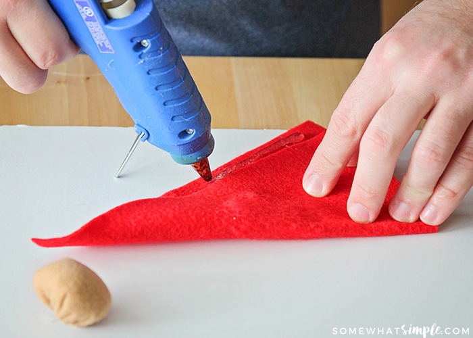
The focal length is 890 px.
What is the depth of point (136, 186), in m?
0.510
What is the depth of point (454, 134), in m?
0.461
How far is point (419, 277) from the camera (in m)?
0.452
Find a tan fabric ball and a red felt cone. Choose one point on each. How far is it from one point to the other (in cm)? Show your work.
Tan fabric ball: pixel (72, 292), depth ≈ 39.6 cm
Red felt cone: pixel (243, 205), depth ≈ 46.5 cm
Offset across the image ≈ 8.4 cm
Depth offset = 46.5 − 39.6 = 6.9 cm
Distance = √(offset across the image² + depth offset²) = √(8.4² + 6.9²) = 10.9 cm
